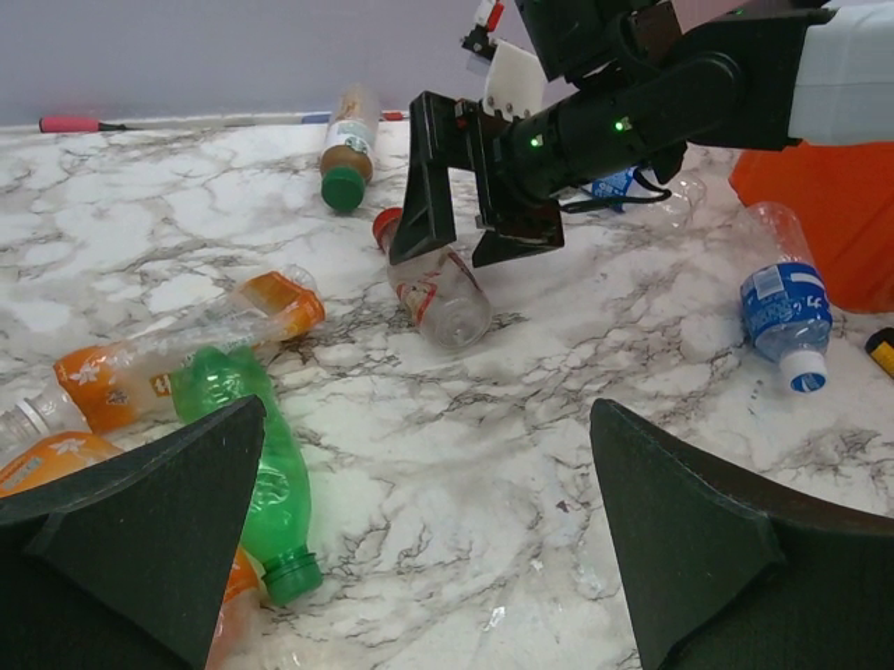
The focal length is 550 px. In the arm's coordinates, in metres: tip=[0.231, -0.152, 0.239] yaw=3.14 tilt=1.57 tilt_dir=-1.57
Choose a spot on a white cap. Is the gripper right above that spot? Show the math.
White cap: at (805, 373)
Where the gripper would land: (391, 618)
Offset right in the picture ~ 0.313 m
Offset up in the picture ~ 0.175 m
Picture right, in the arm's axes = (cos(yaw), sin(yaw)) = (cos(3.14), sin(3.14)) = (-1.000, 0.002)
Picture up, in the arm's axes = (-sin(yaw), cos(yaw)) = (-0.002, -1.000)
Move = offset right * picture right + offset up * picture up = 0.313 * (-1.000, 0.002) + 0.175 * (-0.002, -1.000) = (-0.313, -0.174) m
Goal = tip + move = (0.231, -0.152) + (-0.313, -0.174) = (-0.082, -0.326) m
Distance to move = sqrt((-0.313)**2 + (-0.174)**2) = 0.358 m
Lined up (within 0.02 m)? 0.358 >= 0.02, so no
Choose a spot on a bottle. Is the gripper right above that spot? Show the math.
Bottle: at (218, 377)
Where the gripper would land: (391, 618)
Offset right in the picture ~ -0.118 m
Offset up in the picture ~ 0.119 m
Picture right, in the arm's axes = (cos(yaw), sin(yaw)) = (cos(3.14), sin(3.14)) = (-1.000, 0.002)
Picture up, in the arm's axes = (-sin(yaw), cos(yaw)) = (-0.002, -1.000)
Move = offset right * picture right + offset up * picture up = -0.118 * (-1.000, 0.002) + 0.119 * (-0.002, -1.000) = (0.118, -0.119) m
Goal = tip + move = (0.231, -0.152) + (0.118, -0.119) = (0.349, -0.271) m
Distance to move = sqrt(0.118**2 + (-0.119)**2) = 0.168 m
Lined up (within 0.02 m)? 0.168 >= 0.02, so no
